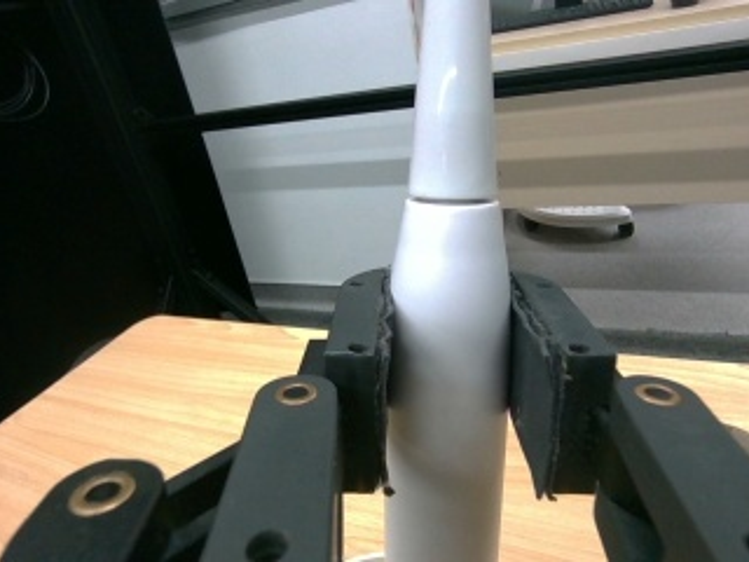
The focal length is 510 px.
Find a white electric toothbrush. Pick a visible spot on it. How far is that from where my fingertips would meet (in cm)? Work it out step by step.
Where the fingertips would meet: at (442, 310), depth: about 11.2 cm
White electric toothbrush: at (448, 265), depth: about 8.9 cm
Ahead = object depth - fingertip depth = 8.9 - 11.2 = -2.3 cm
Right of the fingertips: about -0.1 cm
Down from the fingertips: about -0.9 cm
Distance = sqrt(ahead^2 + right^2 + down^2) = sqrt((-2.3)^2 + (-0.1)^2 + (-0.9)^2) = 2.5 cm
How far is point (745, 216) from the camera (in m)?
1.72
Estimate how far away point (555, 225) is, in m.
1.90
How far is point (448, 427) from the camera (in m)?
0.09
